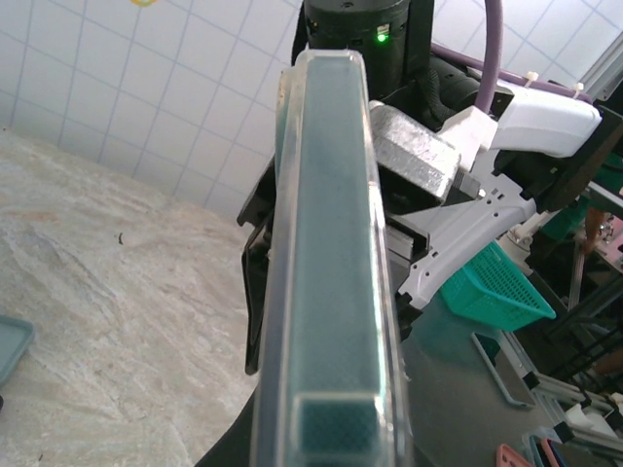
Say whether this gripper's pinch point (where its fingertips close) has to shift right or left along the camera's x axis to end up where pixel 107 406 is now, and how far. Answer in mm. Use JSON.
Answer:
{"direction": "left", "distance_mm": 195}

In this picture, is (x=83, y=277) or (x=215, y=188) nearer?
(x=83, y=277)

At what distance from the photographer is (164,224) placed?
61.0cm

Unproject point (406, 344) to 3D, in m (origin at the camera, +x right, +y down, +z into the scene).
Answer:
(0.172, 0.197, 0.684)

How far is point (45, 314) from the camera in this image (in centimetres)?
39.7

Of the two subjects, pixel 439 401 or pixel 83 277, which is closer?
pixel 83 277

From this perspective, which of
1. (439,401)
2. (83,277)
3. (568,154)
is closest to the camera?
(568,154)

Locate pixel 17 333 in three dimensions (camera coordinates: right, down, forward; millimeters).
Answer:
(-287, 96, 369)

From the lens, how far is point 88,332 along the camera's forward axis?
407mm

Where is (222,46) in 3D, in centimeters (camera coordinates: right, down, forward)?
(-14.6, -31.4, 62.8)

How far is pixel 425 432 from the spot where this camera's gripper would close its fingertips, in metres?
0.537

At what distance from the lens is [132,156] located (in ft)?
2.352

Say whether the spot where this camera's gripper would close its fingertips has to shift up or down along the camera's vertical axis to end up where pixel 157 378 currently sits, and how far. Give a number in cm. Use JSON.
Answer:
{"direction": "down", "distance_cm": 12.1}

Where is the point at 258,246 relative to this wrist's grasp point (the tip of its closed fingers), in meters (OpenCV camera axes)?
(-0.030, -0.027, 0.113)

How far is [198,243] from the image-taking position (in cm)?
61.6

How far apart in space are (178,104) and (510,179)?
0.547 meters

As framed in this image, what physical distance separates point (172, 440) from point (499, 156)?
470 millimetres

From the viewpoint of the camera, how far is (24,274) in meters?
0.421

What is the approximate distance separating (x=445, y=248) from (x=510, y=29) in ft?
1.452

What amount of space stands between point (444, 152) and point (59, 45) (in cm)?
70.2

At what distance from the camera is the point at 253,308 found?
19.6cm

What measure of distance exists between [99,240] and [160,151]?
10.24 inches

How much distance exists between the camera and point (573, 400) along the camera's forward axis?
2.646 feet

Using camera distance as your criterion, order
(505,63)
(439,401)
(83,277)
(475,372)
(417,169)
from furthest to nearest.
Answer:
1. (475,372)
2. (505,63)
3. (439,401)
4. (83,277)
5. (417,169)

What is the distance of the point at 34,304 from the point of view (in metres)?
0.401

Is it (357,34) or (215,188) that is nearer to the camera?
(357,34)

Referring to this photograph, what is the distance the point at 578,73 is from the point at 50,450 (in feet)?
3.092
